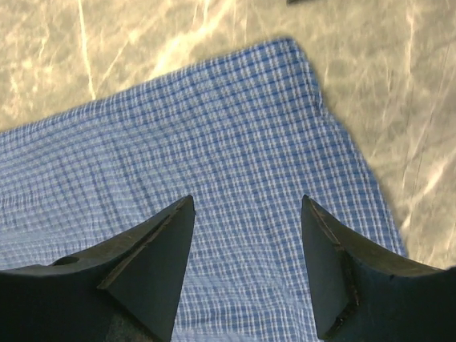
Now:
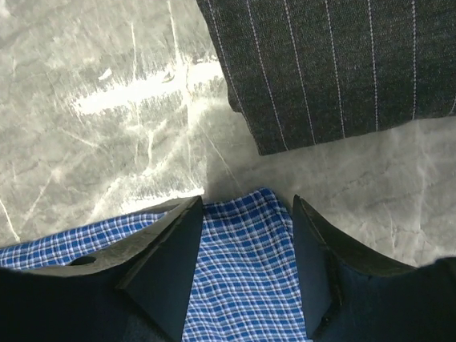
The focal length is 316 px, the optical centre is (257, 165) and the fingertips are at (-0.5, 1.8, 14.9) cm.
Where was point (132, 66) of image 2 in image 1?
out of view
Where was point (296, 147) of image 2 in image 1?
out of view
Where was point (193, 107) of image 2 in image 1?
out of view
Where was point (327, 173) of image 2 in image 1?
[337, 24]
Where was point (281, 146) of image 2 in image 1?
out of view
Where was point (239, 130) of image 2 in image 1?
out of view
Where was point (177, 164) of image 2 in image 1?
[224, 22]
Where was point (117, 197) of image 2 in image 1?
[176, 54]
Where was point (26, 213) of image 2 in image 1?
[104, 73]
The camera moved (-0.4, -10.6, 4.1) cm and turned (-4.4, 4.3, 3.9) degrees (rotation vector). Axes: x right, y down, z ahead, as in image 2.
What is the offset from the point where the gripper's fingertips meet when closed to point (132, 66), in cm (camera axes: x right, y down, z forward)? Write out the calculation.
Match in image 1: out of view, so can't triangulate
Depth ≈ 13.9 cm
Right of the camera = (x − centre x) × depth / focal length = (132 − 257) × 13.9 / 316 = -5.5 cm
Down from the camera = (y − centre y) × depth / focal length = (66 − 165) × 13.9 / 316 = -4.4 cm
Offset = (right, down, depth) − fingertips = (-5.5, -4.4, 13.9) − (-0.5, 1.8, 14.9) = (-5.0, -6.2, -1.0) cm
Between the fingers? no
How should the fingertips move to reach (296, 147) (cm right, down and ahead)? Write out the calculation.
Match in image 1: out of view, so can't triangulate
Depth ≈ 13.1 cm
Right of the camera = (x − centre x) × depth / focal length = (296 − 257) × 13.1 / 316 = 1.6 cm
Down from the camera = (y − centre y) × depth / focal length = (147 − 165) × 13.1 / 316 = -0.7 cm
Offset = (right, down, depth) − fingertips = (1.6, -0.7, 13.1) − (-0.5, 1.8, 14.9) = (2.1, -2.5, -1.8) cm
Between the fingers? no
